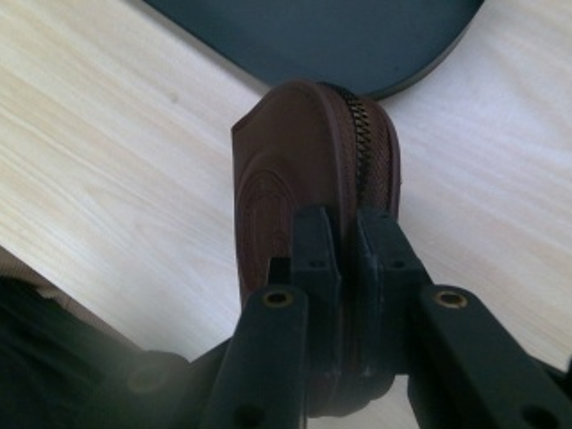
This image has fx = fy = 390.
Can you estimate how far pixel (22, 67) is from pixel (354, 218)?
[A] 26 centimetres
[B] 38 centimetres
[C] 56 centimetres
[A]
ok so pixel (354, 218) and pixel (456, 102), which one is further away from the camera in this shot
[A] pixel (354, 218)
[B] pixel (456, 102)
[B]
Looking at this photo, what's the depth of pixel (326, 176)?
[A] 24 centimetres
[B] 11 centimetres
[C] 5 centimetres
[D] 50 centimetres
[B]
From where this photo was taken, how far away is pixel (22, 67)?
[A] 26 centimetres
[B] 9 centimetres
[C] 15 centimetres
[A]
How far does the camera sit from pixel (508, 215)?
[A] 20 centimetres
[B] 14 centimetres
[A]
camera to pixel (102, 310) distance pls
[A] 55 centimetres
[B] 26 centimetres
[B]
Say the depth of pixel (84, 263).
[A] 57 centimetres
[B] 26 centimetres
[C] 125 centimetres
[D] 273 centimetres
[B]
